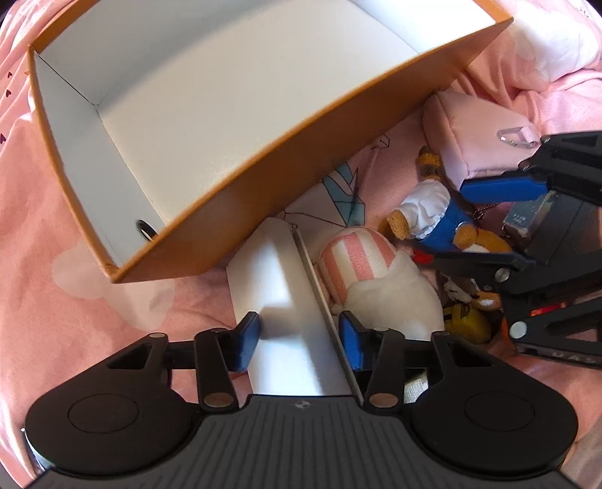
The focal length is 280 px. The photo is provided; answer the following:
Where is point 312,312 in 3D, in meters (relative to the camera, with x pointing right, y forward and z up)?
(0.005, 0.141, -0.031)

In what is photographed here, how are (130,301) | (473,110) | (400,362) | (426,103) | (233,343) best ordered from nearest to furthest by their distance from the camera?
(400,362)
(233,343)
(130,301)
(473,110)
(426,103)

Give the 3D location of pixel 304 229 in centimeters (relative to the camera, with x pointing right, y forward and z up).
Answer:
(0.2, 19.6, 1.5)

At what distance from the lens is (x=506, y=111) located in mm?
159

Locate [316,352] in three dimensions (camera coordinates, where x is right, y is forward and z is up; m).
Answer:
(0.007, 0.128, -0.049)

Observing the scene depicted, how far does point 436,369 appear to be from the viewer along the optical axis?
0.252 feet

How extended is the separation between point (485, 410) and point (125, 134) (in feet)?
0.928

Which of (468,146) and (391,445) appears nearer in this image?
(391,445)

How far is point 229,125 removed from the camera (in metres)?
0.198

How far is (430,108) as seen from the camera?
183 mm

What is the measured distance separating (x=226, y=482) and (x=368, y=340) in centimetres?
8.1

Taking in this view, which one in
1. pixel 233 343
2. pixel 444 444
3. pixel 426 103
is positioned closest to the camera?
pixel 444 444

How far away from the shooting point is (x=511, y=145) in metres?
0.159

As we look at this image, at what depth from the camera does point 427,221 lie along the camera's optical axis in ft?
0.542

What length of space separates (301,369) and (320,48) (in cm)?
25.2

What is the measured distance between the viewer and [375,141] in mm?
201

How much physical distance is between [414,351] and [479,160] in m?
0.149

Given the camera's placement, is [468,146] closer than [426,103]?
Yes

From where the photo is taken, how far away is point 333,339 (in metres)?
0.136

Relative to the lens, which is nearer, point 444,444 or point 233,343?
point 444,444

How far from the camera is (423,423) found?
0.156 feet

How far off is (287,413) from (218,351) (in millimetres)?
39

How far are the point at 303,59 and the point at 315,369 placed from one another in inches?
9.27
